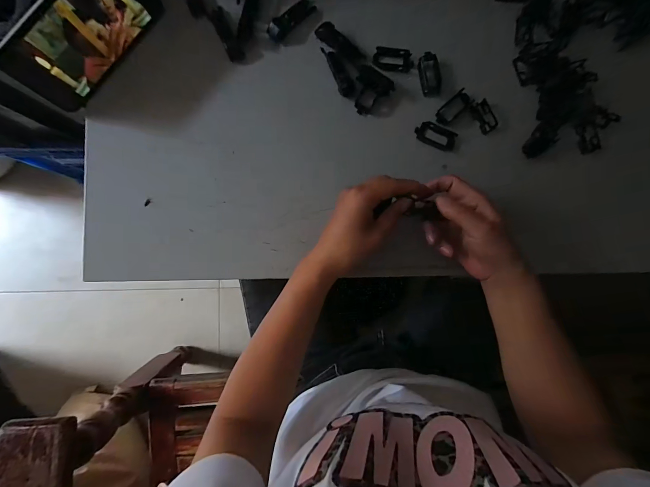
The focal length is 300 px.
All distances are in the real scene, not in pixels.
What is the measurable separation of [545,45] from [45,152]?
0.919 meters

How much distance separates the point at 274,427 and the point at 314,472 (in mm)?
131

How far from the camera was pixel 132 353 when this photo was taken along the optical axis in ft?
3.339

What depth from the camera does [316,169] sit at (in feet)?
1.201

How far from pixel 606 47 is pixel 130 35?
600 mm

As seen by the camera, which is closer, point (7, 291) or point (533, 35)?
point (533, 35)

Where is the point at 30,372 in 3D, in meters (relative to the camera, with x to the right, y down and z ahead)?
(-0.889, 0.391, 0.914)

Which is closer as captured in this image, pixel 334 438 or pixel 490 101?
pixel 334 438

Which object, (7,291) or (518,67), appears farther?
(7,291)

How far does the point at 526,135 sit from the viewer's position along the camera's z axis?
0.389 metres

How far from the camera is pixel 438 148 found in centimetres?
38.1

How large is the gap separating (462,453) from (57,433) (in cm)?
47.4

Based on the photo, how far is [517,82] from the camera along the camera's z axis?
1.288ft

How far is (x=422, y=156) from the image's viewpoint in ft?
1.246

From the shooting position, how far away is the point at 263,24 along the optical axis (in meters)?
0.369

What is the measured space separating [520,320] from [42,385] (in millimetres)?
1267

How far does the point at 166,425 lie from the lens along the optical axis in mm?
607

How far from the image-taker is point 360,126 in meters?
0.372

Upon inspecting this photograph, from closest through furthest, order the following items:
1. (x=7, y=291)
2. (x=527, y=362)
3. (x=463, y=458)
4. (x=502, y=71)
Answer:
(x=463, y=458) < (x=527, y=362) < (x=502, y=71) < (x=7, y=291)

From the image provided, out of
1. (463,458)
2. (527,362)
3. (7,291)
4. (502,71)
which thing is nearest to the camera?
(463,458)

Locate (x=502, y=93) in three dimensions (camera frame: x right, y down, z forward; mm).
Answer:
(228, -193, 388)

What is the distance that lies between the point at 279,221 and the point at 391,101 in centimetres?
20.5

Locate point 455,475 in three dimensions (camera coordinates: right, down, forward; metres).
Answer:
(0.090, 0.161, 0.209)
